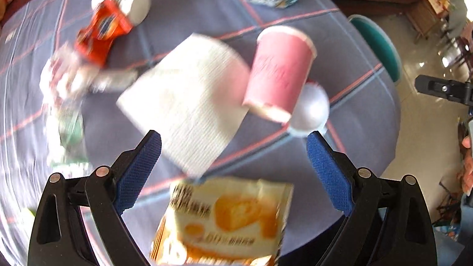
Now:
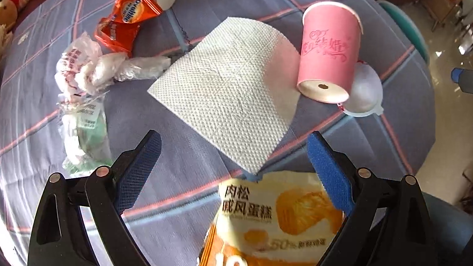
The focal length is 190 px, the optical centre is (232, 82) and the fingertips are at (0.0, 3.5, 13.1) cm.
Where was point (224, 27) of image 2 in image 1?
[185, 46]
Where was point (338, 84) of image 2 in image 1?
[280, 106]
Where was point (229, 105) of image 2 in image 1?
[180, 118]
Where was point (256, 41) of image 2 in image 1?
[210, 62]
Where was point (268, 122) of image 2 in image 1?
[212, 135]
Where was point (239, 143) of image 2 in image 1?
[185, 151]
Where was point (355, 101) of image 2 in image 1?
[300, 120]
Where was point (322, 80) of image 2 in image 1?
[264, 102]
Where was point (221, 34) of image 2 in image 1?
[181, 52]
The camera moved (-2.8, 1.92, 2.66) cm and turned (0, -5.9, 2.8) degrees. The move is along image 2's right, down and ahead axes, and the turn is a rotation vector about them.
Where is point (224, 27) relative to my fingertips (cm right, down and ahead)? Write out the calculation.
Match in image 1: (185, 46)
Lens distortion: small
With the camera's turn undone = (185, 46) rotated by (0, 5.9, -2.8) degrees = (204, 49)
Disparity in y = 49 - 27 = 22 px
Pixels from centre = 49 - 82 = -33 px
Depth = (focal length * move down - pixels from centre * move ahead) / disparity = (190 * 1.92 - (-33) * 2.66) / 22 = (364.8 - (-87.78)) / 22 = 452.58 / 22 = 20.6 cm
Right of the camera ~ -0.8 cm
Down from the camera ~ -6.1 cm
From the fingertips = (right, down, depth) - fingertips = (-0.8, -6.1, 20.6) - (0.0, 3.5, 13.1) = (-0.8, -9.6, 7.5) cm
Between the fingers? no
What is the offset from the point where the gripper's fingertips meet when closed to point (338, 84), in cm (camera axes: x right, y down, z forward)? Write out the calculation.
Match in image 1: (280, 106)
Lens distortion: too large to triangulate
Estimated depth ~ 14.3 cm
Right of the camera ~ 8.9 cm
Down from the camera ~ 0.2 cm
From the fingertips = (right, down, depth) - fingertips = (8.9, 0.2, 14.3) - (0.0, 3.5, 13.1) = (8.9, -3.3, 1.2) cm
Between the fingers? no
